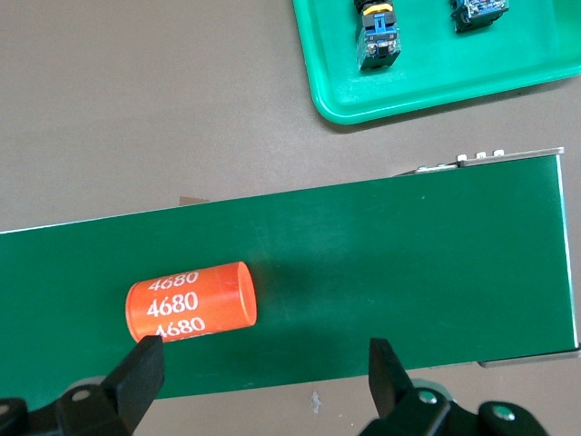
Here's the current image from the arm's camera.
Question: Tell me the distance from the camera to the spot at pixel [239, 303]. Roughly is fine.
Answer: Roughly 9 inches.

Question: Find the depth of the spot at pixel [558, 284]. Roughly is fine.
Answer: Roughly 10 inches.

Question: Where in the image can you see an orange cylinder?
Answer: [191, 302]

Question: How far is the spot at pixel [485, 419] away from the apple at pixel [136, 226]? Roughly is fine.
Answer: Not in frame.

